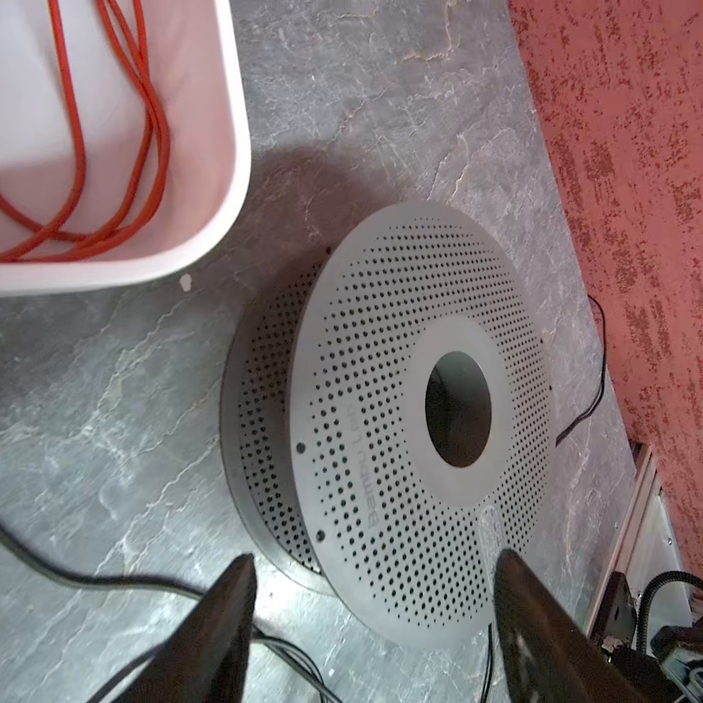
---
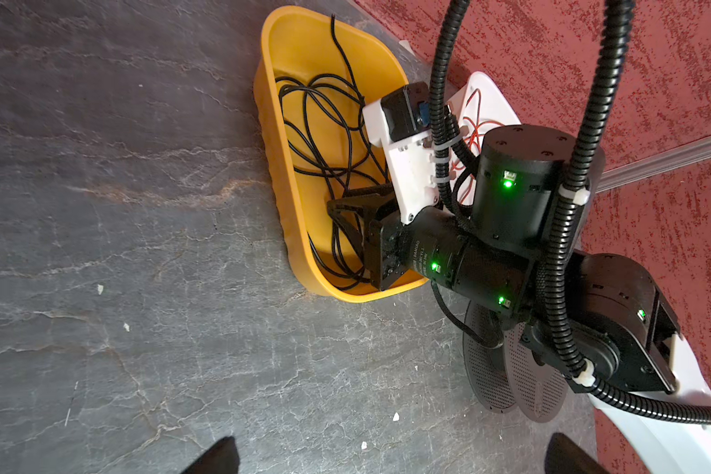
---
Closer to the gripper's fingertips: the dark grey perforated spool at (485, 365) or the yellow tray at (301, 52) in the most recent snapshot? The yellow tray
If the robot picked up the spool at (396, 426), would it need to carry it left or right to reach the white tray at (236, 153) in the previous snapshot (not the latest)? Left
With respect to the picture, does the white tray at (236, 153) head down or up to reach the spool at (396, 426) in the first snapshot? Down
